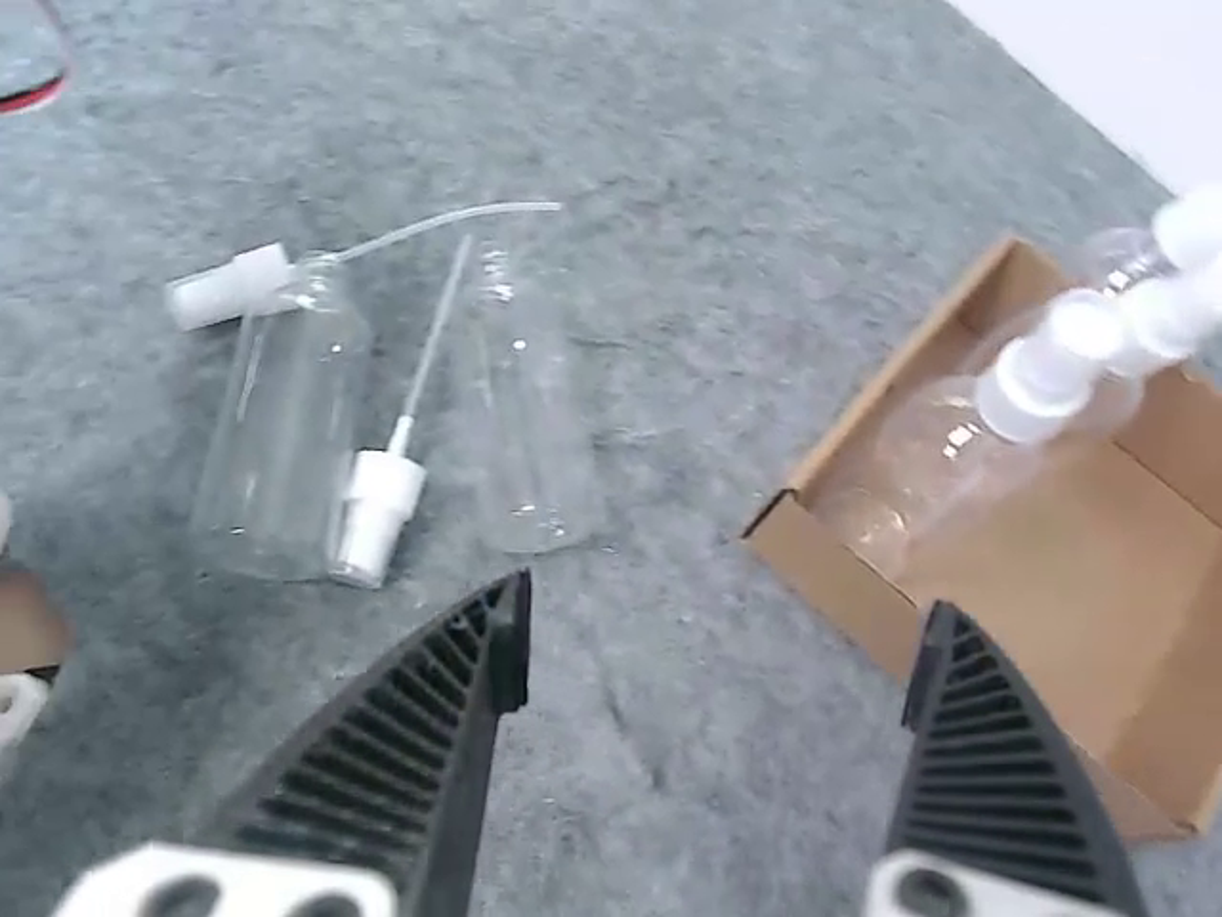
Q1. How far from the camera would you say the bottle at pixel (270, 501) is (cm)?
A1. Roughly 27.7 cm

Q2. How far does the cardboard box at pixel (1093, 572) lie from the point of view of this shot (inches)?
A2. Roughly 13.2 in

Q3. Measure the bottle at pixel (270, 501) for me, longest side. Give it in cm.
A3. Roughly 11.8 cm

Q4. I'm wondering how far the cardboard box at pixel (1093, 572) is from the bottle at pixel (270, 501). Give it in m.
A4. Roughly 0.303 m

